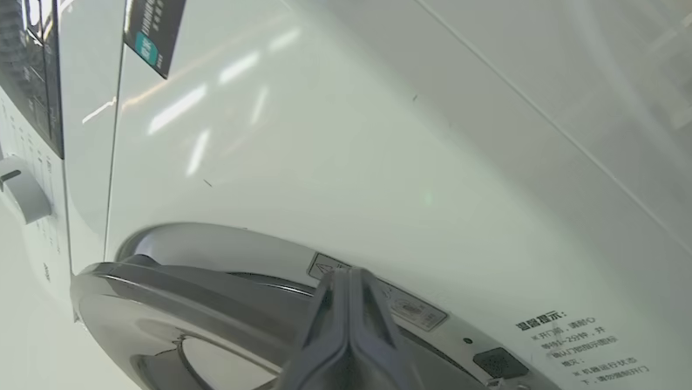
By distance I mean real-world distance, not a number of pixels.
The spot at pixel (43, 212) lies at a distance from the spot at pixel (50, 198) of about 0.020 m.
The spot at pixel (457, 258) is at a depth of 0.143 m.
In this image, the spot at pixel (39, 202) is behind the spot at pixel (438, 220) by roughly 0.189 m.
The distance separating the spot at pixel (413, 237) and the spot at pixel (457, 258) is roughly 0.016 m.
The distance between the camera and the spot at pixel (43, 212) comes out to 0.332 m.
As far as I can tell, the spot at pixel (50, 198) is 0.322 m from the camera.
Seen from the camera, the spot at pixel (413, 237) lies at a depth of 0.146 m.
